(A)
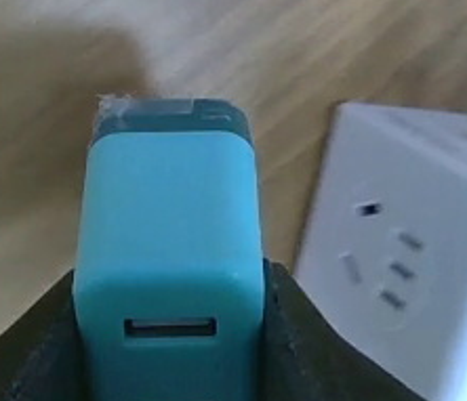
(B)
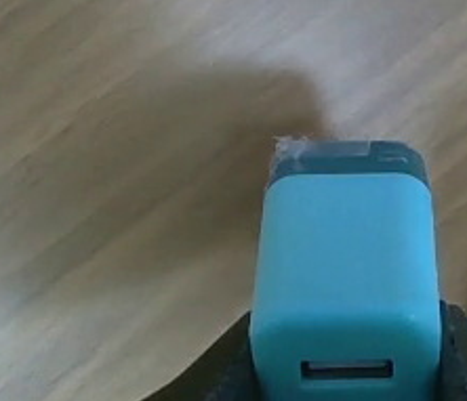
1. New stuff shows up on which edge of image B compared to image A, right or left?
Left
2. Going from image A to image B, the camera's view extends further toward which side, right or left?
Left
